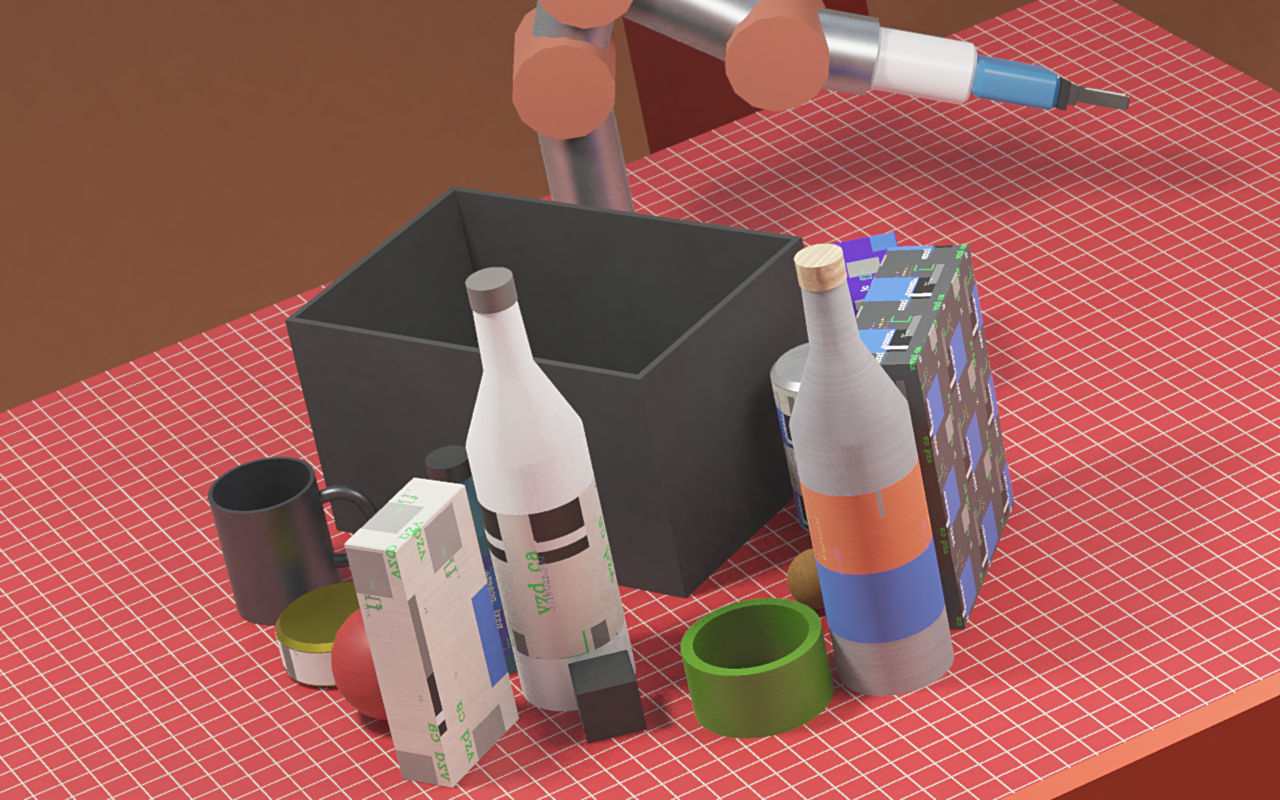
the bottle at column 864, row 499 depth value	320 cm
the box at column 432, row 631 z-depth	323 cm
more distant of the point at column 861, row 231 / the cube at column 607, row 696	The point at column 861, row 231
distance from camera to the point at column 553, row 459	324 cm
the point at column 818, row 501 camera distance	322 cm
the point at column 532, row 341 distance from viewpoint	368 cm
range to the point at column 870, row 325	329 cm
